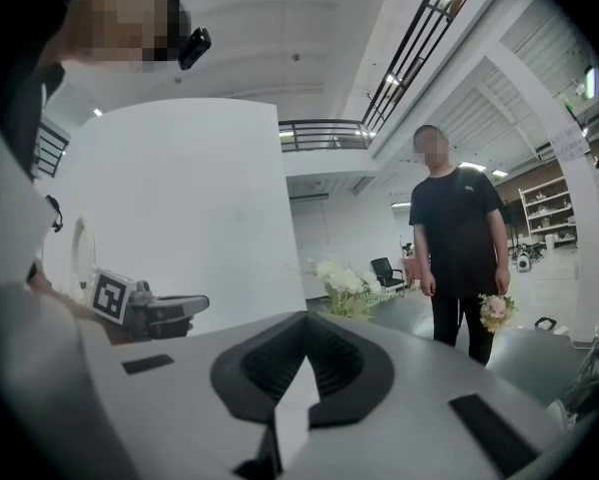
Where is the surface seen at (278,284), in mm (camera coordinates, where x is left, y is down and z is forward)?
(91, 194, 650)

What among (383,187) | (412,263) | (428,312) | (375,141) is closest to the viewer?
(428,312)

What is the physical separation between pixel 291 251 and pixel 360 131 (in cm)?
325.3

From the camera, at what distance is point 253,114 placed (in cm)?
76.0

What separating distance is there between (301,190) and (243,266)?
9.987 ft

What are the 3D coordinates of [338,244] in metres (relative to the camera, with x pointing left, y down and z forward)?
(-0.901, 0.095, 3.458)

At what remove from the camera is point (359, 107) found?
11.312ft

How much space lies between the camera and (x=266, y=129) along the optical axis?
752 millimetres

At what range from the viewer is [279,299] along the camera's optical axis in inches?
25.27

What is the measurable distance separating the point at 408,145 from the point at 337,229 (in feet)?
7.398

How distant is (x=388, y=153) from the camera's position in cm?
201.3

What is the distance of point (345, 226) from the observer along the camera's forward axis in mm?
3522

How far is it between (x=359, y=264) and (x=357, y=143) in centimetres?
264.7

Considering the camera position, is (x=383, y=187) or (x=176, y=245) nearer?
(x=176, y=245)

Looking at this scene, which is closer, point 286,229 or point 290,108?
point 286,229

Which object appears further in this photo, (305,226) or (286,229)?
(305,226)

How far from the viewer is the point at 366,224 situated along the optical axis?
3.549m

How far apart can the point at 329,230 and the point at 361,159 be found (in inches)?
66.86

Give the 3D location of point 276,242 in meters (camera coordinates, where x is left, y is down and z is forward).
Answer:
(0.101, 0.009, 0.673)

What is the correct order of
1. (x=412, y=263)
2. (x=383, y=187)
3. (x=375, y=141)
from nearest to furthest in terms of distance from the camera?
(x=375, y=141) < (x=412, y=263) < (x=383, y=187)

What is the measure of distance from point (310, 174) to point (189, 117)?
6.101 feet

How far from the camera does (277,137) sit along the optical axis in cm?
75.2

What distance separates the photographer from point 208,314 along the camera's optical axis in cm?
59.6
